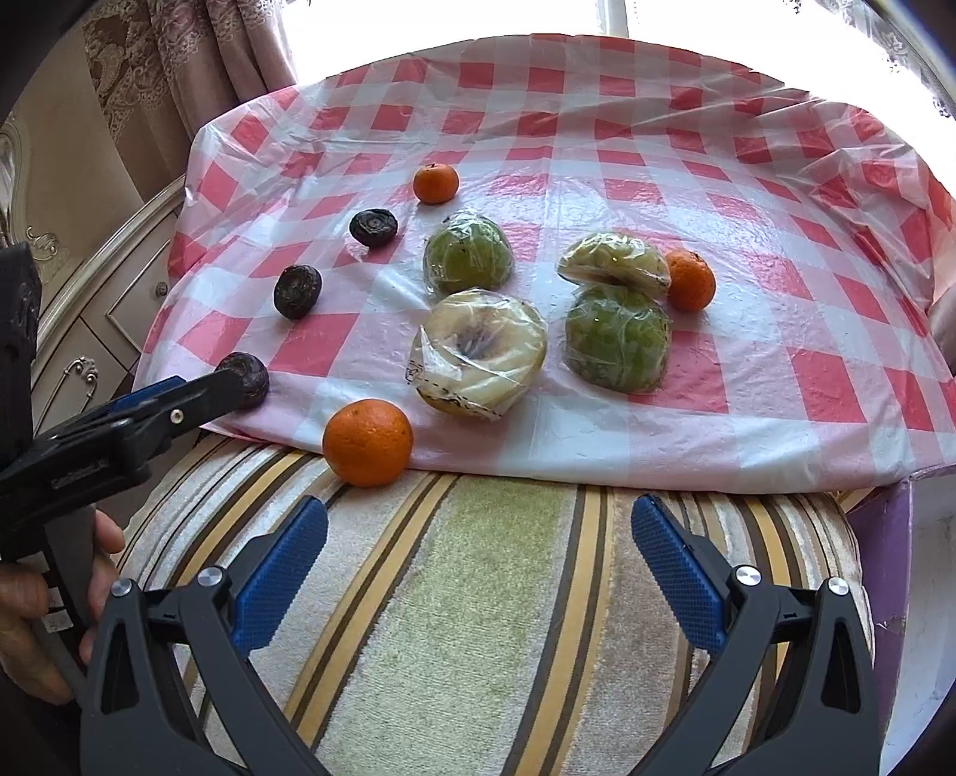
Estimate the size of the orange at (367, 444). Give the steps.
True size ~ 3.8 cm
Edges: (367, 399), (367, 486)
Size in the image = 486 - 399 = 87 px
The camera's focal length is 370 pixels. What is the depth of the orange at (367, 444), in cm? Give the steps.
Depth = focal length * true size / size in the image = 370 * 3.8 / 87 = 16.2 cm
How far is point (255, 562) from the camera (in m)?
0.07
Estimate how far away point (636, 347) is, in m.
0.16
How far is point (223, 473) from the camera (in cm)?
17.2
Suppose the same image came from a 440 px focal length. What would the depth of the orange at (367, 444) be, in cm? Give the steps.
Depth = focal length * true size / size in the image = 440 * 3.8 / 87 = 19.2 cm
